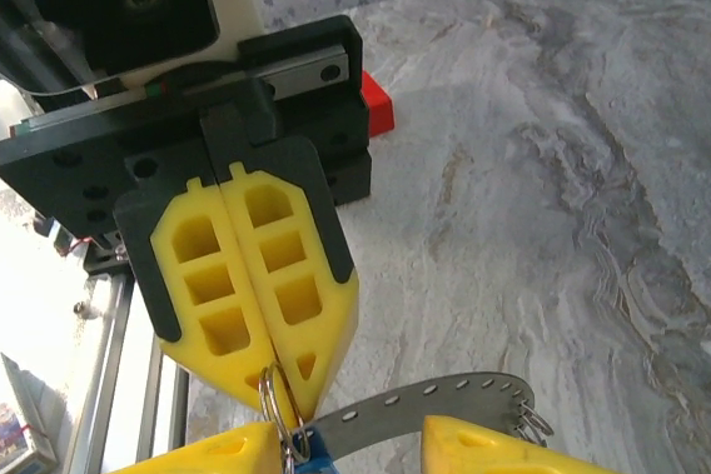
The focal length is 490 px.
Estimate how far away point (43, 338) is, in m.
0.335
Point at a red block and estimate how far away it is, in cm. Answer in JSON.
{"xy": [382, 110], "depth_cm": 40.8}
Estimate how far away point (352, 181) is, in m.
0.178
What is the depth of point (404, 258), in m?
0.329
